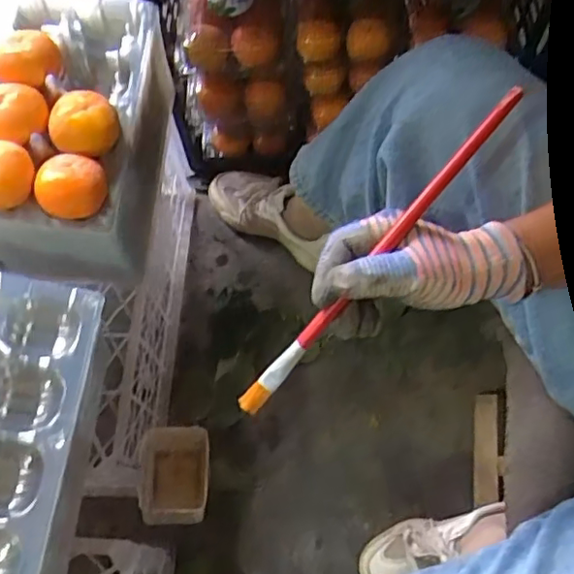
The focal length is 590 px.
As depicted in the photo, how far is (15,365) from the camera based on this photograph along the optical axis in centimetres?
47.5

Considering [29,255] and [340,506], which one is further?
[340,506]

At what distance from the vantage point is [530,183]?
1.434ft

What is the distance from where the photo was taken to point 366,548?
68.0 cm

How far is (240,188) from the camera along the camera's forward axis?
2.765 ft

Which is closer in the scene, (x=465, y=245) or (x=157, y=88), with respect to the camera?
(x=465, y=245)

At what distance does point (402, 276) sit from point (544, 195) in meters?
0.15

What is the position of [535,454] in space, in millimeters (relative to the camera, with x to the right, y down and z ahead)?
(216, 146, 515)

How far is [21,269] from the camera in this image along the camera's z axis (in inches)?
24.51

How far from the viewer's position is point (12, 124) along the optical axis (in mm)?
521

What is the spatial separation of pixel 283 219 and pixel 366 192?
0.766 ft

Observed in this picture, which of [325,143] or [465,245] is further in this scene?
[325,143]

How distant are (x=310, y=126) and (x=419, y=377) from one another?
38.5 centimetres

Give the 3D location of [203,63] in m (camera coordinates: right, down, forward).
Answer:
(-0.106, -0.283, 0.749)

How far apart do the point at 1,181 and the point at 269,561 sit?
0.50 m

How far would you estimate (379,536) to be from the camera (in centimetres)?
68.1

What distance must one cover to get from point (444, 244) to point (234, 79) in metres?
0.47

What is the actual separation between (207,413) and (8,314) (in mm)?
336

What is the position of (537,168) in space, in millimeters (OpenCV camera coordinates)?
(183, -87, 433)

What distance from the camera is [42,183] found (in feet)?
1.66

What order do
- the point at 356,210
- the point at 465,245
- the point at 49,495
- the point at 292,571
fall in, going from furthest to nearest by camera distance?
1. the point at 292,571
2. the point at 356,210
3. the point at 49,495
4. the point at 465,245

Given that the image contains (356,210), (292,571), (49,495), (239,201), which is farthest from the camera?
(239,201)

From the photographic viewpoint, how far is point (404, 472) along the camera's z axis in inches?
29.09
